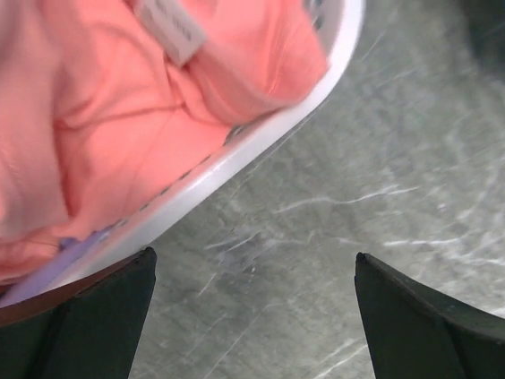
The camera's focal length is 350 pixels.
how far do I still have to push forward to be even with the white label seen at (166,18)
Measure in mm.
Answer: 70 mm.
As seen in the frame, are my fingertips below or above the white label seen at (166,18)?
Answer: Below.
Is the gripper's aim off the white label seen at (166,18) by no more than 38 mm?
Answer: No.
